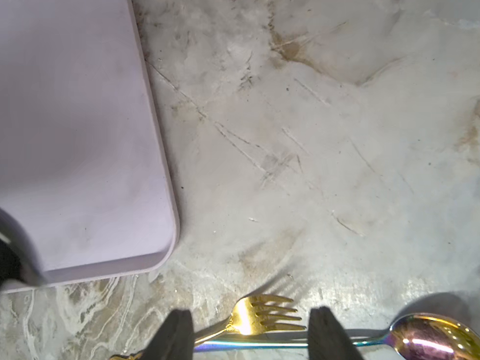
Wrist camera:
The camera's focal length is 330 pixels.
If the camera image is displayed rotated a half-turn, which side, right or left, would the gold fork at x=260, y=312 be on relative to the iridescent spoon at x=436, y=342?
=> right
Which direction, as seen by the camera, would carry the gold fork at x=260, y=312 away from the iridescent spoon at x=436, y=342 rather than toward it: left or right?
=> left
